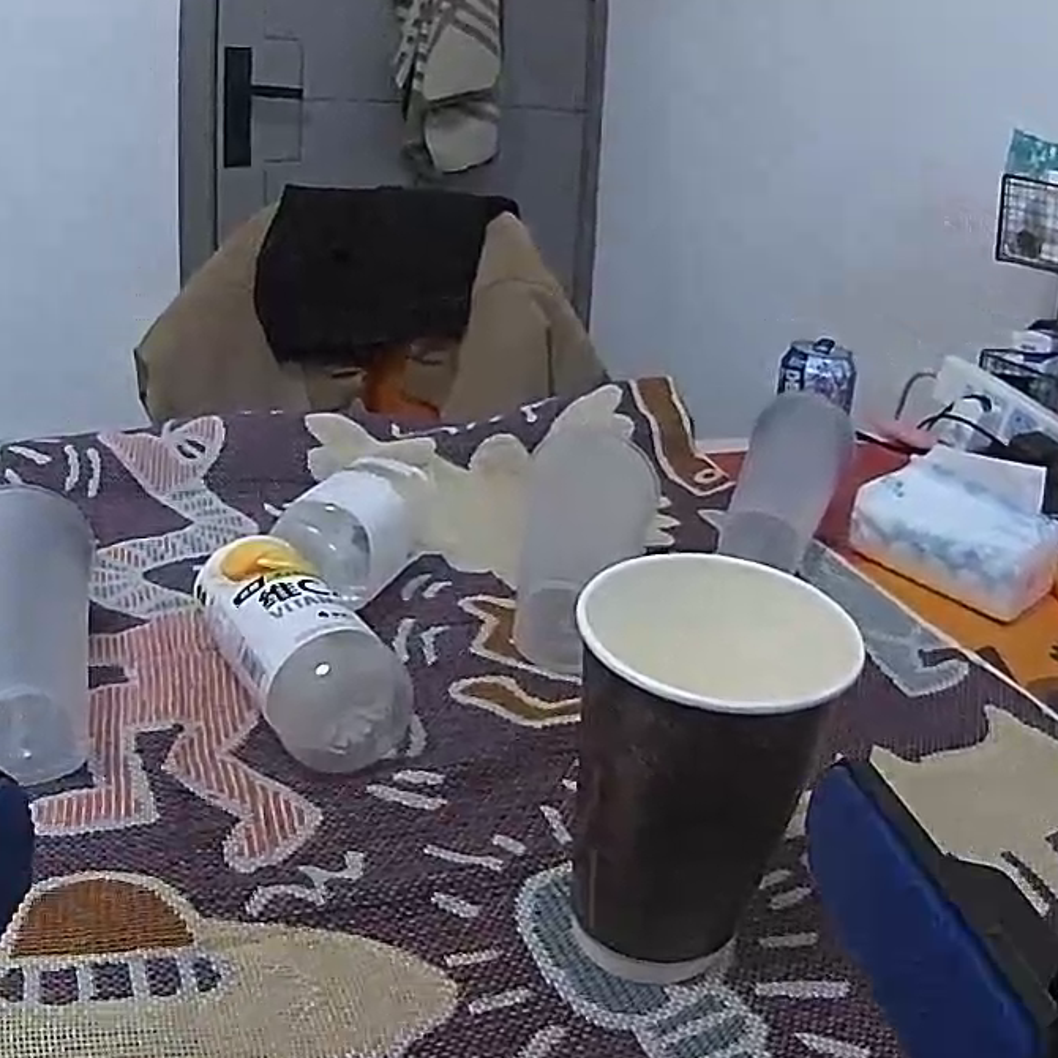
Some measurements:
Prompt: Estimate the plastic bottle at pixel [332, 687]'s real width, not how big it looks in the image. Roughly is fine. Use a full sentence.
Response: Width-wise, the plastic bottle at pixel [332, 687] comes in at 6 centimetres.

Prompt: i need the depth for the tissue box at pixel [929, 523]
Roughly is fine. Use a full sentence.
Response: As far as I can tell, the tissue box at pixel [929, 523] is 59 centimetres from the camera.

Prompt: Which object lies further away from the lens, the dark paper cup at pixel [717, 667] or the blue drink can at pixel [814, 367]? Use a full sentence.
Response: Comparing the dark paper cup at pixel [717, 667] with the blue drink can at pixel [814, 367], the object at greater depth is the blue drink can.

